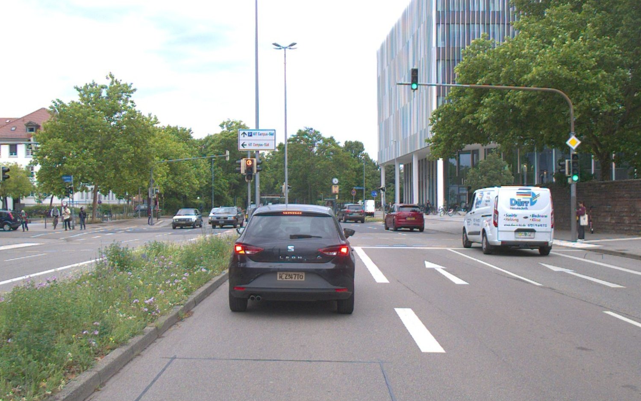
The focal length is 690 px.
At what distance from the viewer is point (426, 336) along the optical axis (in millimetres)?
8002

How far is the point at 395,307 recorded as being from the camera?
10217 millimetres

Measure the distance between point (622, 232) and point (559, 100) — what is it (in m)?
6.20

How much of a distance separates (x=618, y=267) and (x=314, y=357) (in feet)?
41.3

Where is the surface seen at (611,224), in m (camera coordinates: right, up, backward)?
(13.34, -1.05, -32.02)

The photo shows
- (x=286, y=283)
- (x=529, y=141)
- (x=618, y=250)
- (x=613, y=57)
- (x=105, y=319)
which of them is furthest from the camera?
(x=529, y=141)

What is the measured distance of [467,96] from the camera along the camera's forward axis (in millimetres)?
33924

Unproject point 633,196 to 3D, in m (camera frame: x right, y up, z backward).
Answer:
(13.56, 0.15, -30.20)

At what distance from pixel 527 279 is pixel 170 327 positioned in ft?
27.5

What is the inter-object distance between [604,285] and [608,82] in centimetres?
1963

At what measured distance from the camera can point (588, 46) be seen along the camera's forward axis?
29.5 meters

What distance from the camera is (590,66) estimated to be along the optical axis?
32.7m

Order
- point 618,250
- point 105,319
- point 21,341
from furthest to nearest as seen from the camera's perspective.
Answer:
point 618,250, point 105,319, point 21,341

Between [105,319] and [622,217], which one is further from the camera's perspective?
[622,217]

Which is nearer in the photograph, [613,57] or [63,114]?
[613,57]

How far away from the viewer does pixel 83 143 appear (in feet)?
191

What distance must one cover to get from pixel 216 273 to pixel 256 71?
21230 mm

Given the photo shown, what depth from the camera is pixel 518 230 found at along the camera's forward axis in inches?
783

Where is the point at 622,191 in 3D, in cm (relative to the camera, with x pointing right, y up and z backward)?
(1341, 36, -3097)

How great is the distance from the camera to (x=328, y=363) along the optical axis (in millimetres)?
6678

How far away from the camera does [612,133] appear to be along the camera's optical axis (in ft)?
128

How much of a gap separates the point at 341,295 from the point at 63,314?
3388mm

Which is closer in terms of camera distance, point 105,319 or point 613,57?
point 105,319
